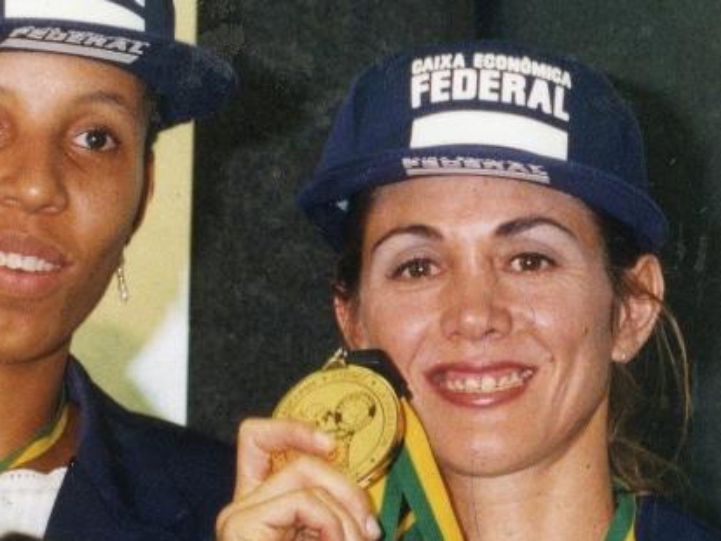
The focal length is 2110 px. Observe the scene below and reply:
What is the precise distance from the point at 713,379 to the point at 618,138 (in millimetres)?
720

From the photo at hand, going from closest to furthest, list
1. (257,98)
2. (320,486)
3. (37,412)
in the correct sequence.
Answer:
(320,486) < (37,412) < (257,98)

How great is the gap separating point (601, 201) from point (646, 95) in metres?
0.76

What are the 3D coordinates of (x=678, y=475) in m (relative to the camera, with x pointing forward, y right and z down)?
(3.37, 0.51, 0.33)

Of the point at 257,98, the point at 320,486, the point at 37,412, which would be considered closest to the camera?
the point at 320,486

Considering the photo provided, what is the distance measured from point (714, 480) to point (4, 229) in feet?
4.02

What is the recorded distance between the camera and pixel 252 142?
3571 mm

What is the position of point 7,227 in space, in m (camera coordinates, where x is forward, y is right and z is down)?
(2.88, -0.47, -0.06)

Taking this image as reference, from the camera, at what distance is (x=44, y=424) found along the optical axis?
9.80ft

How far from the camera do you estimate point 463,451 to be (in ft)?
9.01

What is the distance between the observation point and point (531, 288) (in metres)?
2.75

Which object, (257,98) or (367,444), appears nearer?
(367,444)

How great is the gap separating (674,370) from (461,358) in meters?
0.73

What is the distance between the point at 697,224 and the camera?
341 cm

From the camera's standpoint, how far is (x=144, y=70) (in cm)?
299

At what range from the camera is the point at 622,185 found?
2.77 m

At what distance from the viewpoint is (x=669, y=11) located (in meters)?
3.48

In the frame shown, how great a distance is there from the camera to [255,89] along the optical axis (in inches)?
139

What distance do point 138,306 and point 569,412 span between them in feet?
3.26

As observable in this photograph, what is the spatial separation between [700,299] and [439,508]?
0.83 metres

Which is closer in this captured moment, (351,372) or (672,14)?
(351,372)

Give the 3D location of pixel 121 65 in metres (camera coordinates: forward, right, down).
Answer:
(2.96, -0.33, -0.28)

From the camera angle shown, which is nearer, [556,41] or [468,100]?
[468,100]
